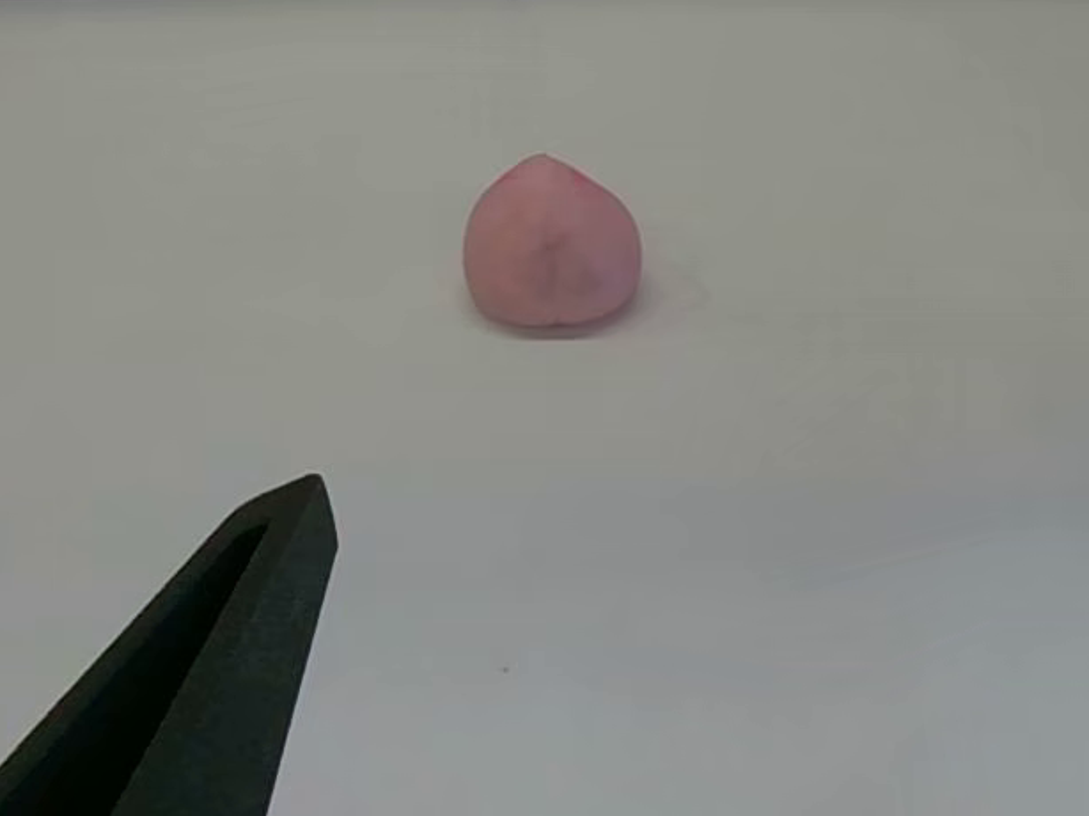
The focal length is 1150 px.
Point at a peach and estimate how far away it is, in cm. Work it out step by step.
Pixel: (550, 243)
Endpoints: (463, 243), (641, 243)
Size in the image = 641 - 463 = 178 px
Actual size ≈ 6.3 cm
Depth = focal length × actual size / size in the image = 1150 × 6.3 / 178 = 40.7 cm
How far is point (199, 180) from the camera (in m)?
0.50
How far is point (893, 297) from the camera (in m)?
0.42
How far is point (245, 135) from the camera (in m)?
0.53
